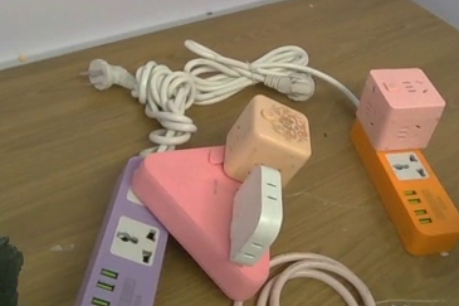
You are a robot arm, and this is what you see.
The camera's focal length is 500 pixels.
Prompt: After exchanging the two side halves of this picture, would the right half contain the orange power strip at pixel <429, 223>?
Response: No

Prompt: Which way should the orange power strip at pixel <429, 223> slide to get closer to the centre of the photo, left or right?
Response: Left

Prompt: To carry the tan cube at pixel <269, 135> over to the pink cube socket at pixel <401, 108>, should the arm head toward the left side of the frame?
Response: No

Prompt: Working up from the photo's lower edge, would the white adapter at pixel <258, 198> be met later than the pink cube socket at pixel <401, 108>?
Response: No

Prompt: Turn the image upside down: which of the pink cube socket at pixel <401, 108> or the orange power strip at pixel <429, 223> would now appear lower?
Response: The pink cube socket

